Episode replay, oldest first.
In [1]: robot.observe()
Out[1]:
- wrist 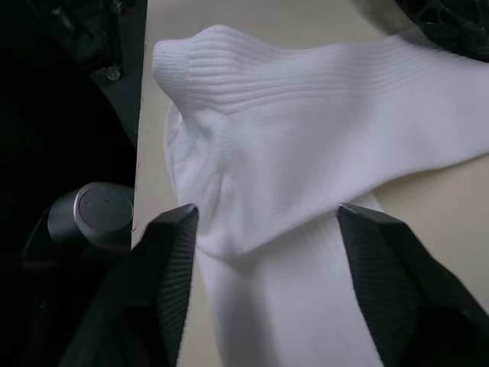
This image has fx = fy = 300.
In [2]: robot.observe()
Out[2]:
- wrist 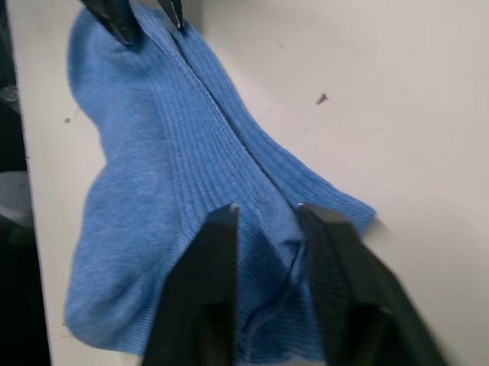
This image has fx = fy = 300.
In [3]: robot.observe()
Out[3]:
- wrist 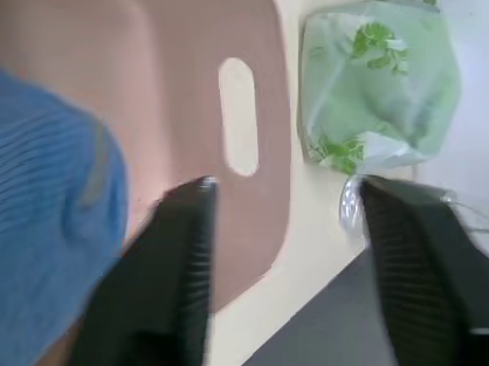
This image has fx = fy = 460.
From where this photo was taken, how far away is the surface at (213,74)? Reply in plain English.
Roughly 280 mm.

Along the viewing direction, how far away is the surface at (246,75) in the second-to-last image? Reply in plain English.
Looks like 164 mm.

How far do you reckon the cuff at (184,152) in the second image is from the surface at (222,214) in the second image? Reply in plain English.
63 mm or so.

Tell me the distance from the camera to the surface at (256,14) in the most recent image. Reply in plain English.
That's 232 mm.

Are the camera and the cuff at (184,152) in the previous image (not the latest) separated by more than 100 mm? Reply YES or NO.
YES

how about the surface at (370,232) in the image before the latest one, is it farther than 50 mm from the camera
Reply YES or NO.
YES

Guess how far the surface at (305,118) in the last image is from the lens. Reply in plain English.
I'd estimate 427 mm.

